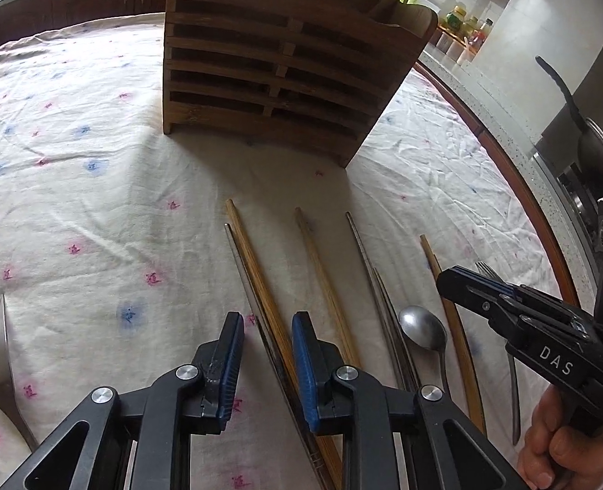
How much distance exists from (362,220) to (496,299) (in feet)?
0.341

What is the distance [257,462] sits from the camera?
9.5 centimetres

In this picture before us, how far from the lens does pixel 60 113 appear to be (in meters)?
0.142

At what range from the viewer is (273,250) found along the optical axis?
0.151 m

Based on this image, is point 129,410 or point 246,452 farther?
point 246,452

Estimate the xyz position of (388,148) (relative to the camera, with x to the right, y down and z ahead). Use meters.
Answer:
(0.088, -0.093, 0.258)

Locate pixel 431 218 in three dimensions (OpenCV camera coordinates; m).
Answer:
(0.112, -0.023, 0.225)

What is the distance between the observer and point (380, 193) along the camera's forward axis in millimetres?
213

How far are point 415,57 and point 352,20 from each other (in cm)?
4.6

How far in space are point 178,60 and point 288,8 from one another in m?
0.069

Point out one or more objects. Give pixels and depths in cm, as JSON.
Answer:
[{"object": "slatted wooden rack", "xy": [276, 68], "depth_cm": 14.1}, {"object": "spoon", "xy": [423, 328], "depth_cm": 15.4}, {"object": "wooden chopstick", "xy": [258, 278], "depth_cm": 14.0}]

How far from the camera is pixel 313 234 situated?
16.8cm

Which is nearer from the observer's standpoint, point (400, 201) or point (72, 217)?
point (72, 217)

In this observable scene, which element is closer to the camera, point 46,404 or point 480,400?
point 46,404

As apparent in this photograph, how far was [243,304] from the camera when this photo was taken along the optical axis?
0.130 meters

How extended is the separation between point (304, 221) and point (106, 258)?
0.366ft

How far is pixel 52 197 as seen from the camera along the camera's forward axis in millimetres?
113

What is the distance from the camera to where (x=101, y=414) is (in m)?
0.050
